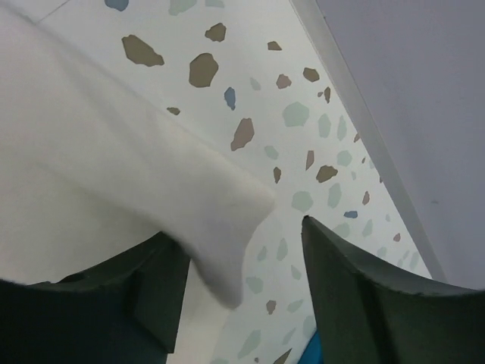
> How far must the end effector move forward until its tips are level with the cloth at (100, 168) in metres?
0.010 m
> Should the end effector go left or right so it's aligned with the cloth at (100, 168)?
left
